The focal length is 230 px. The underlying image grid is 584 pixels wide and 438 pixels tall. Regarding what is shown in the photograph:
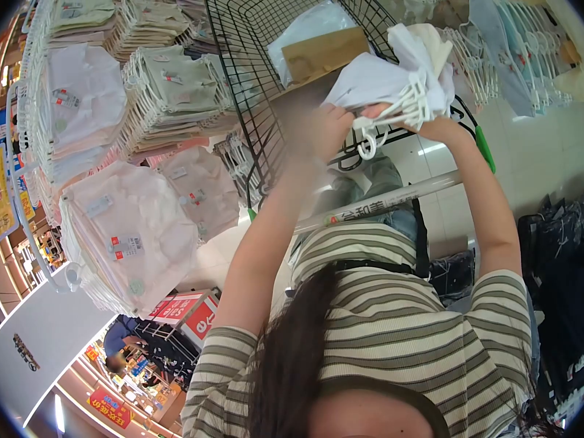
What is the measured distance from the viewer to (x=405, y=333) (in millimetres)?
174

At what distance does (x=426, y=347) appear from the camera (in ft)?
0.51

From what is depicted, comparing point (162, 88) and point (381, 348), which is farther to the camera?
point (162, 88)

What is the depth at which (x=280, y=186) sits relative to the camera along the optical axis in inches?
15.92

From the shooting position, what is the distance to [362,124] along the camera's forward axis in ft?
1.06

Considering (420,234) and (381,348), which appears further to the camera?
(420,234)

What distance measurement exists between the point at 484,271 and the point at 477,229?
0.250 ft

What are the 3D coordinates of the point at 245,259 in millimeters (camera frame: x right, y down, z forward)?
(-73, 63, 342)

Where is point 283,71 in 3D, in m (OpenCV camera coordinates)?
(-0.035, -0.585, 0.753)

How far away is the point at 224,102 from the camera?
2.541ft

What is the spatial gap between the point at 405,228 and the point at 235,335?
0.34 m

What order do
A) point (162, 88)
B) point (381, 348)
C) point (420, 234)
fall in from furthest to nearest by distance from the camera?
point (162, 88)
point (420, 234)
point (381, 348)

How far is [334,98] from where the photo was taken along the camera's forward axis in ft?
1.30

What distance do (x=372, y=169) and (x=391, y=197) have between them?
763 mm

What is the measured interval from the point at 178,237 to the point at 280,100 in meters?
0.70

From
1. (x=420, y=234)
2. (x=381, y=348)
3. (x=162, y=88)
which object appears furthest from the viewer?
(x=162, y=88)

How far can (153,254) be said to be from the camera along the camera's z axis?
1.347 ft

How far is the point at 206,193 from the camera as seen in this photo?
0.74 metres

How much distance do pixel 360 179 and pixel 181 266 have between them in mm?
1100

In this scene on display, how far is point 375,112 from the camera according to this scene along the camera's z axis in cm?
28.0

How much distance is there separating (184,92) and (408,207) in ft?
2.32

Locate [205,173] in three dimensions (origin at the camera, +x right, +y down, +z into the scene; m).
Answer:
(-0.312, -0.162, 0.760)
